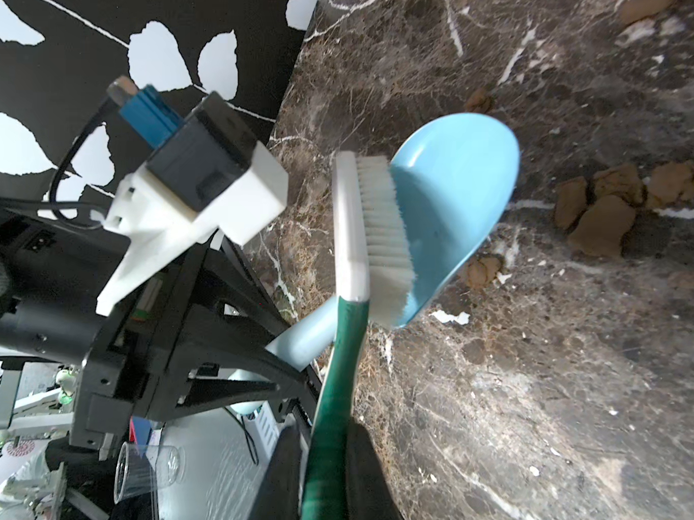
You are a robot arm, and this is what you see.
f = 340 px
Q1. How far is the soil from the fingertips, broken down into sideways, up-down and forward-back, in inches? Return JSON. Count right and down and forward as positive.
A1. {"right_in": 5.9, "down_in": -0.7, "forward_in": 4.4}

